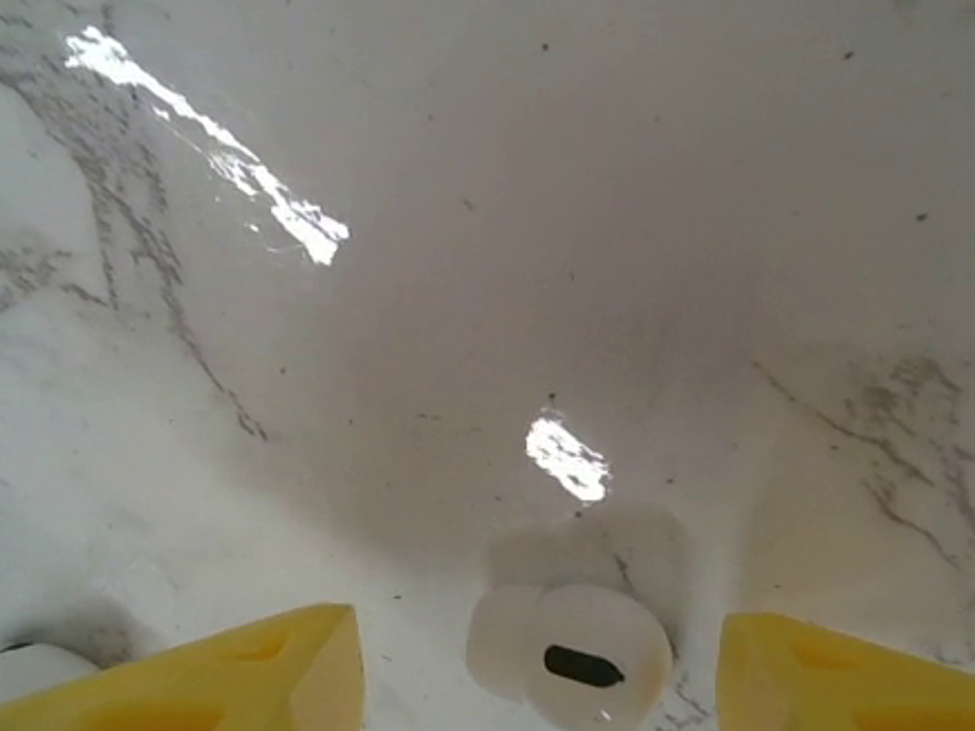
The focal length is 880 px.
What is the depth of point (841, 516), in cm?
9.1
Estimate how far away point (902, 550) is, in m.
0.092
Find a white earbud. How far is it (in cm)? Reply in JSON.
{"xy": [570, 662], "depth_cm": 9.5}
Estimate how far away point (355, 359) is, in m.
0.092
